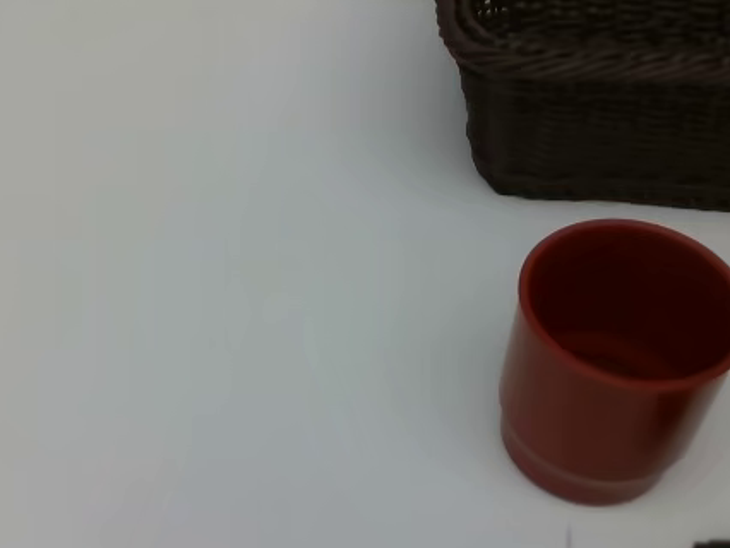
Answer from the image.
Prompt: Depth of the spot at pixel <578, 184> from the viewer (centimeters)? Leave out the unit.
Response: 51.6

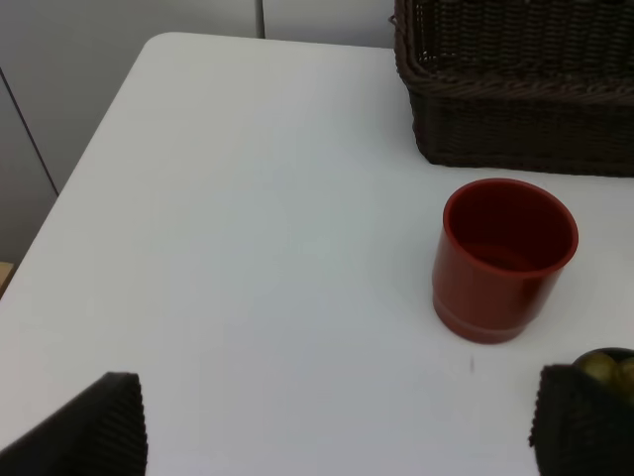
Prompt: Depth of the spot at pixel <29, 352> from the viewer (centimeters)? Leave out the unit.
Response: 39.4

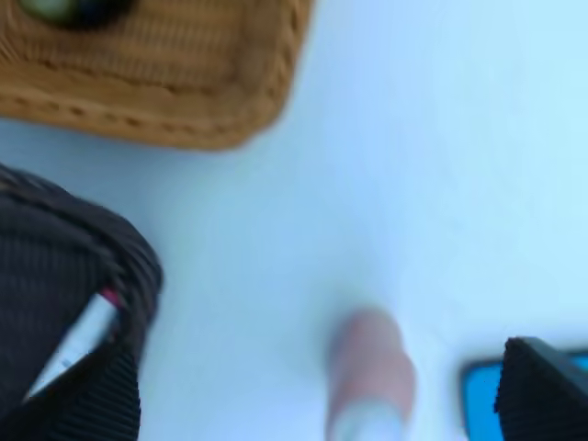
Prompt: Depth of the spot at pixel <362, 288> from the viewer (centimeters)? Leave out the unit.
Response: 30.7

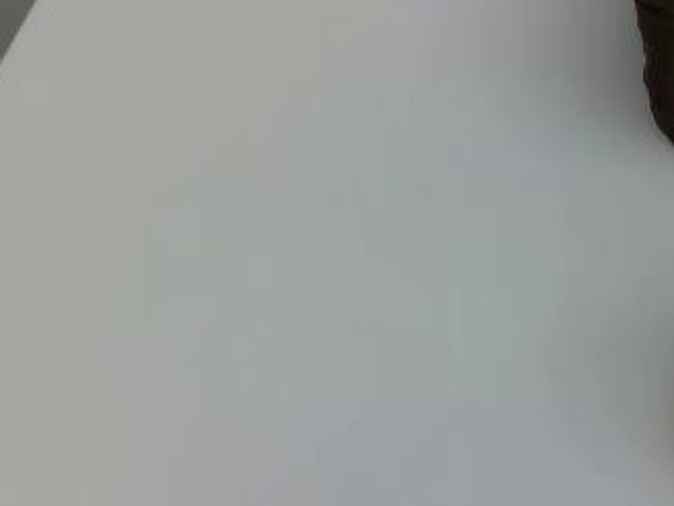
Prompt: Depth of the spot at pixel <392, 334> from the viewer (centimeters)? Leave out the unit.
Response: 45.5

